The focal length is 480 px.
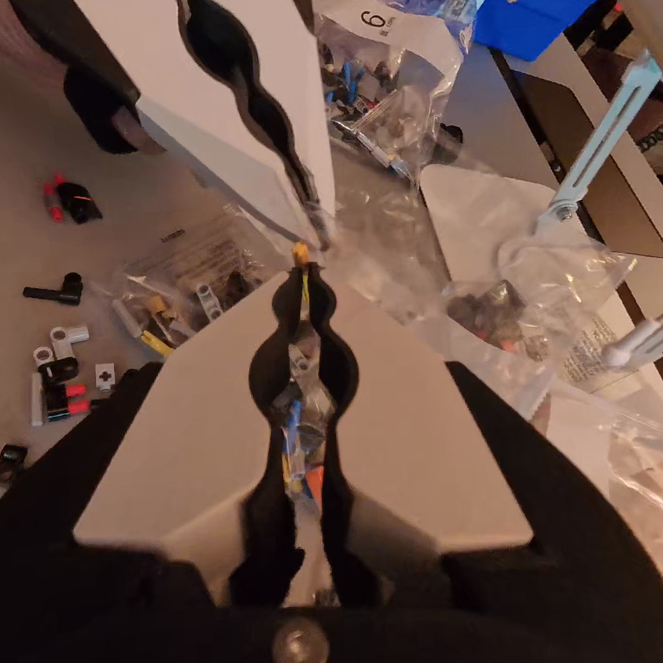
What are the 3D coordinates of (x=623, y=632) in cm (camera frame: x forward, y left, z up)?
(5.8, -3.3, -3.4)

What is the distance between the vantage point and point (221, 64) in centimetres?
15.9

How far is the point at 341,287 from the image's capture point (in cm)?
12.0

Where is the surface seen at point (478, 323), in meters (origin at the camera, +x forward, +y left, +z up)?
(0.306, -0.091, 0.007)

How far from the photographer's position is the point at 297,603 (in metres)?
0.208

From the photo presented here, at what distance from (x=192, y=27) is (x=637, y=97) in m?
0.296

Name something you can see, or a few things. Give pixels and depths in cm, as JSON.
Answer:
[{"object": "thin yellow axle", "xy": [300, 255], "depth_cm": 14.0}]

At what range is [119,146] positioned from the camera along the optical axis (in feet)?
0.587

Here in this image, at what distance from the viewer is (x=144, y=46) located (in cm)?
12.9

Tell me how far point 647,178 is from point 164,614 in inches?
26.01

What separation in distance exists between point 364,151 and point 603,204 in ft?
0.904

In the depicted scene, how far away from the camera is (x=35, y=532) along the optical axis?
0.205 ft

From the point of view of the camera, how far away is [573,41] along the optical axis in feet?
7.325

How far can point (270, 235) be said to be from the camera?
0.937 ft
